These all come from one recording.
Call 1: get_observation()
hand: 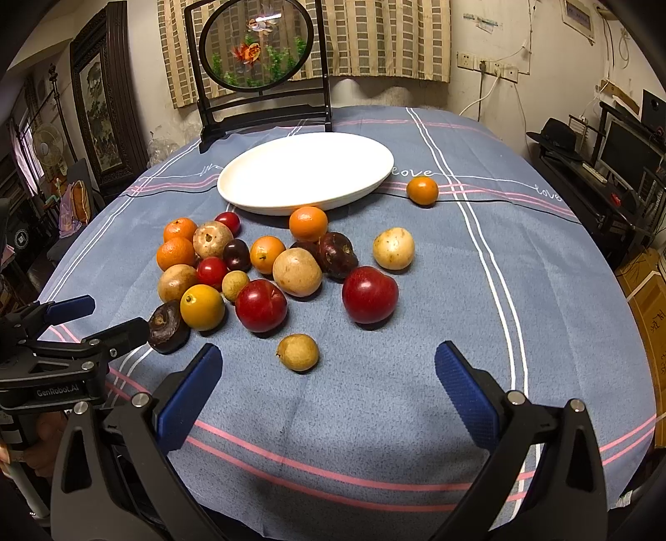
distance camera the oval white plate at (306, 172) 37.0 cm
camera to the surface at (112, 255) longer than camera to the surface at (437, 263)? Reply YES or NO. YES
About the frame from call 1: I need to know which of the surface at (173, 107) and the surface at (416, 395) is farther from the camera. the surface at (173, 107)
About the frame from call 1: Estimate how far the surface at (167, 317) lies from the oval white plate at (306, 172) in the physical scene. 28.4 cm
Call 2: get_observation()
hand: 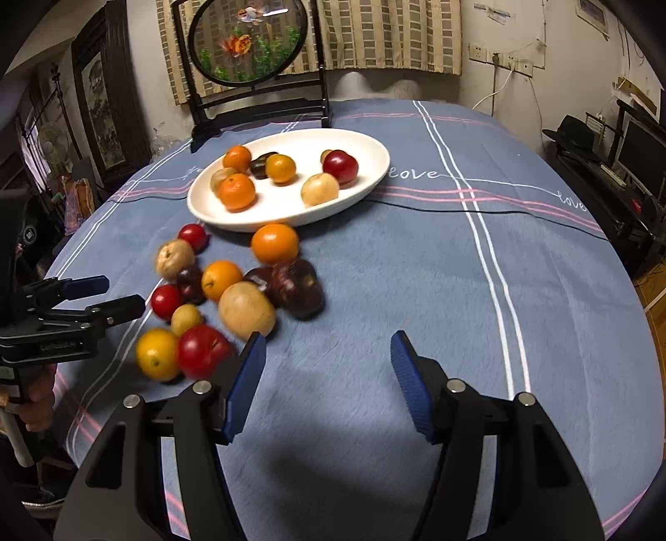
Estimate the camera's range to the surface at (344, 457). 11.2 cm
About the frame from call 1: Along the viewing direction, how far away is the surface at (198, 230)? 24.9 cm
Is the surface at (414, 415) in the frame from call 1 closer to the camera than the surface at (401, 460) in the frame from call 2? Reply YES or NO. NO
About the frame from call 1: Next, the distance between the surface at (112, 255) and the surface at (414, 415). 43.8 cm
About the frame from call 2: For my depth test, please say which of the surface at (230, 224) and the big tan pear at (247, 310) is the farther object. the surface at (230, 224)
